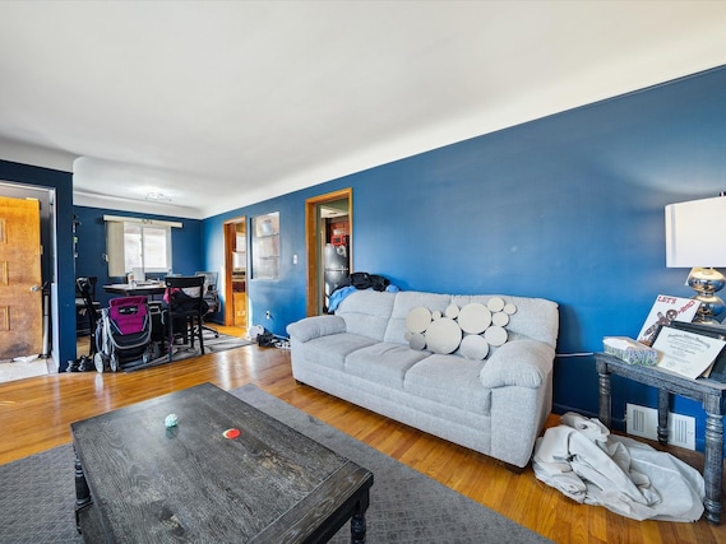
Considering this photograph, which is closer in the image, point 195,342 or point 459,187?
point 459,187

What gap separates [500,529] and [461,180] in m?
2.51

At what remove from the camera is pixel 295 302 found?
4.38m

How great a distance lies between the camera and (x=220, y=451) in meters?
1.14

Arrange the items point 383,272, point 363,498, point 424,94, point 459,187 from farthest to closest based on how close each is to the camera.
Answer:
1. point 383,272
2. point 459,187
3. point 424,94
4. point 363,498

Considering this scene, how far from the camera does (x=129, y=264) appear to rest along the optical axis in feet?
17.9

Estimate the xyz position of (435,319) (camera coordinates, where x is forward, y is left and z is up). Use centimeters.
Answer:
(261, -63, -42)

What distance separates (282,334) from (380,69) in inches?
150

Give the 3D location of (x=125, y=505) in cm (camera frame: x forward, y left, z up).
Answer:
(87, 75, -73)

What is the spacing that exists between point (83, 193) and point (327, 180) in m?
4.34

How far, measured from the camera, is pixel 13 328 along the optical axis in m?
3.37

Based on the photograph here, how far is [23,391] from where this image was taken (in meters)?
2.60

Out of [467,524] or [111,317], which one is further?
[111,317]

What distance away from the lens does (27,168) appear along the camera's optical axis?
2955mm

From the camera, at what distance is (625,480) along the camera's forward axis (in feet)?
4.73

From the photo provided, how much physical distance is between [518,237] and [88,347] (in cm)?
580

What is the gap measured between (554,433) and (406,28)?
245 cm

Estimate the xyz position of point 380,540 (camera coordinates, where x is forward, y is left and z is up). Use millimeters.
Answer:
(1245, -70, -1151)

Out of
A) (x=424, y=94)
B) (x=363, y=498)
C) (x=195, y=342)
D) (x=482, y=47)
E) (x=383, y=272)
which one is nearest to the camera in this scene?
(x=363, y=498)

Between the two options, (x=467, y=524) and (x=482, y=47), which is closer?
(x=467, y=524)

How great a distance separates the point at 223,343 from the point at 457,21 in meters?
4.58

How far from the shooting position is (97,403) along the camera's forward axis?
2415 millimetres

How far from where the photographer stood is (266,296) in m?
4.91
